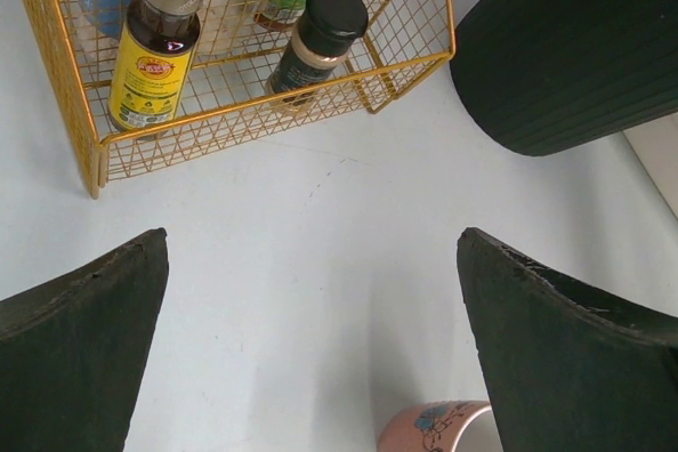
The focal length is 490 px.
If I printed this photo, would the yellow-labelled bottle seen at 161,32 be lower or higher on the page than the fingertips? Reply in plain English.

In the photo, the yellow-labelled bottle seen at 161,32 appears higher than the fingertips.

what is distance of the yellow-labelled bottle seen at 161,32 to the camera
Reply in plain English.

The depth is 0.241 m.

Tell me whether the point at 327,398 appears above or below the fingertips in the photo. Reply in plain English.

The point at 327,398 appears below the fingertips in the photo.

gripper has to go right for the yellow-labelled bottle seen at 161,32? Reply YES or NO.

NO

